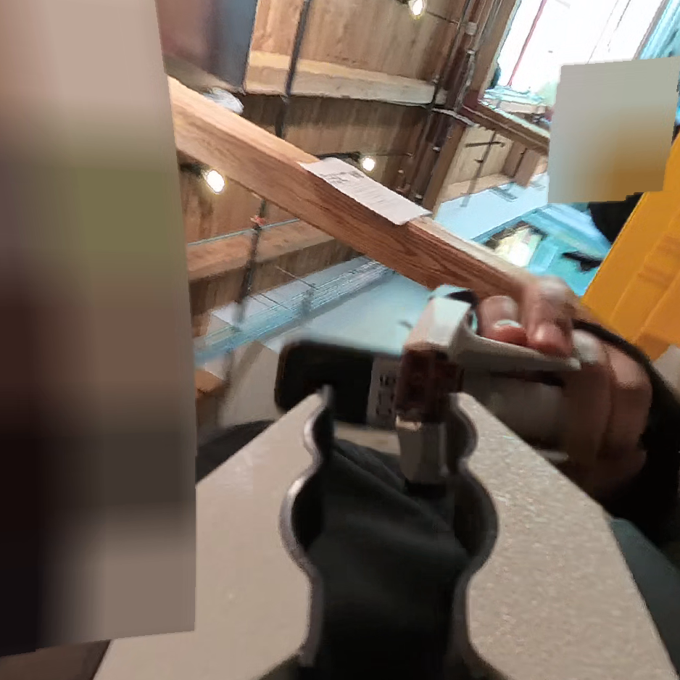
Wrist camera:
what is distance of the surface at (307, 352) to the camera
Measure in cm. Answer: 31.0cm
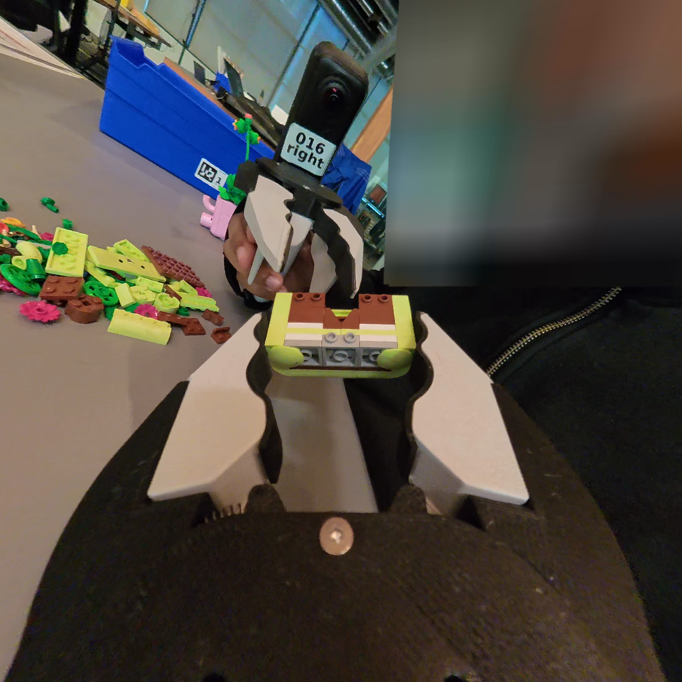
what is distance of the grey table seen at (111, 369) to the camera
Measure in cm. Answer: 15.9cm
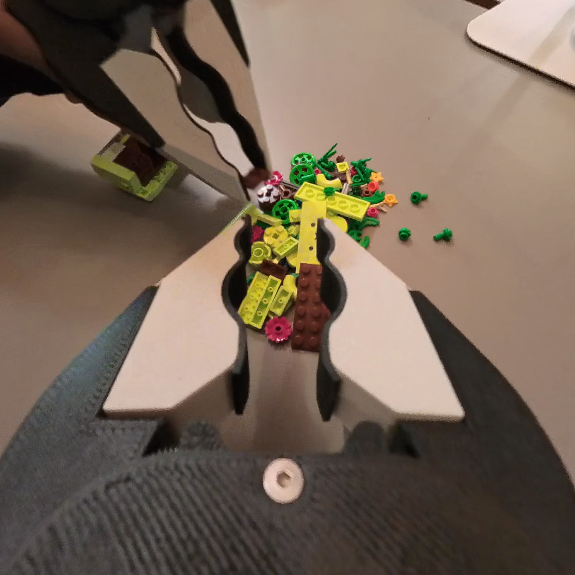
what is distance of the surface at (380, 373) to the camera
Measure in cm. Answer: 7.3cm
